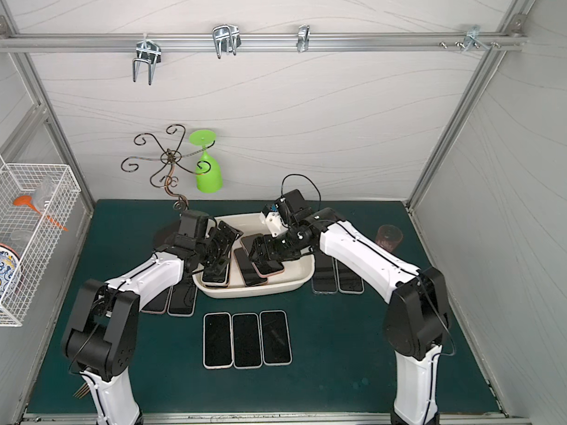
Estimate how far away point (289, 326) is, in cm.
92.4
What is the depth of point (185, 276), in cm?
70.3
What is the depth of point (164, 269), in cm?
64.2
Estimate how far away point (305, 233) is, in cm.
67.0
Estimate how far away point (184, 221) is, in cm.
75.1
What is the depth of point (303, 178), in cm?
73.6
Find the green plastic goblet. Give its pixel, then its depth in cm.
(209, 178), 101.5 cm
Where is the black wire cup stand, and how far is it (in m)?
(163, 177), 0.843 m
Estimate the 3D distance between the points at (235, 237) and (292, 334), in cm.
30.9
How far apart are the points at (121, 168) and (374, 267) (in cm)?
65.3
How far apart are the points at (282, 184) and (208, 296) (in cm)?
42.3
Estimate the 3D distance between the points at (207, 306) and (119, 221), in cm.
49.3
